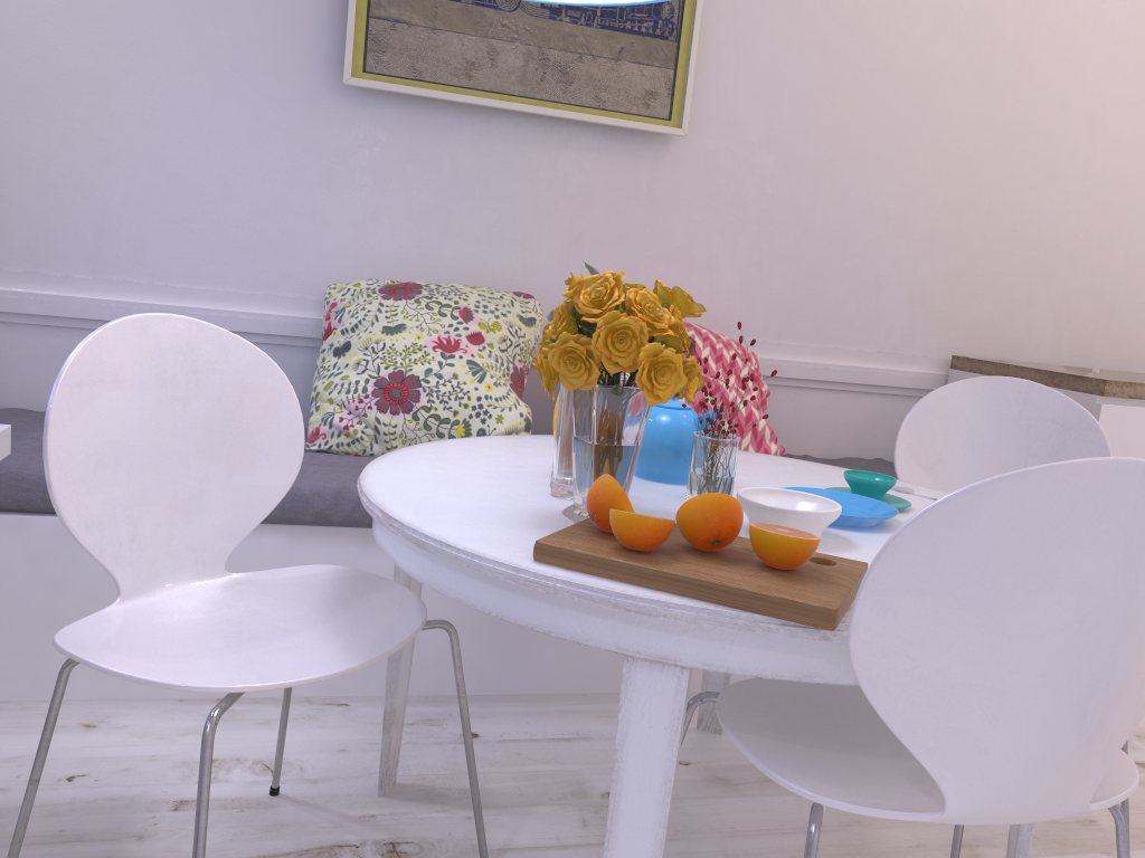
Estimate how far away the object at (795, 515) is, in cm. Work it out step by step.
Edges: (737, 495), (839, 516)
Real size ≈ 14.8 cm
Apparent size = √((839 - 737)² + (516 - 495)²) = 104 px
Focal length ≈ 990 px
Distance = focal length · real size / apparent size = 990 · 14.8 / 104 = 140.9 cm
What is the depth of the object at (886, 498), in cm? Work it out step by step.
Edges: (838, 486), (909, 507)
Real size ≈ 12.8 cm
Apparent size = √((909 - 838)² + (507 - 486)²) = 74 px
Distance = focal length · real size / apparent size = 990 · 12.8 / 74 = 171.2 cm
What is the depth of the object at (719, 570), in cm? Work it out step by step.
Edges: (545, 536), (854, 599)
Real size ≈ 37.4 cm
Apparent size = √((854 - 545)² + (599 - 536)²) = 315 px
Distance = focal length · real size / apparent size = 990 · 37.4 / 315 = 117.5 cm
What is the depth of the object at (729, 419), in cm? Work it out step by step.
Edges: (726, 336), (728, 493)
Real size ≈ 25.0 cm
Apparent size = √((728 - 726)² + (493 - 336)²) = 157 px
Distance = focal length · real size / apparent size = 990 · 25.0 / 157 = 157.6 cm
